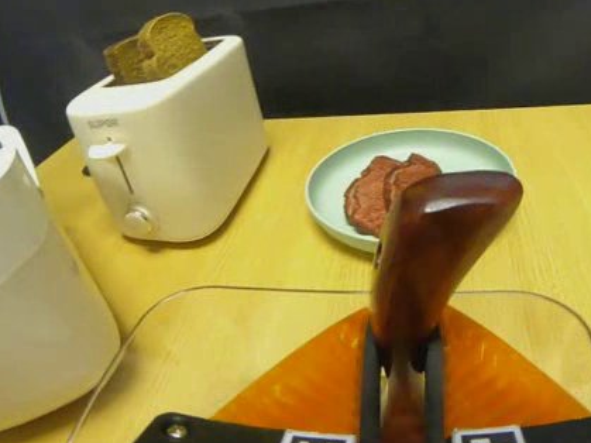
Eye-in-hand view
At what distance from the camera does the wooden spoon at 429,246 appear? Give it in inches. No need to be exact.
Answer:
Roughly 3 in from the viewpoint.
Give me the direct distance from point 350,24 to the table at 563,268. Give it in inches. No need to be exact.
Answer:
About 20 in, straight-line.
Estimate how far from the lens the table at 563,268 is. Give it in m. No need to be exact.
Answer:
About 0.32 m.
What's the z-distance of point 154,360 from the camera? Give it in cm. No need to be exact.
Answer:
34 cm or so.
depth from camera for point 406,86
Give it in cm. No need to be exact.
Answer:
I'd say 66 cm.
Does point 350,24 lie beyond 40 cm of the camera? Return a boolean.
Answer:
true
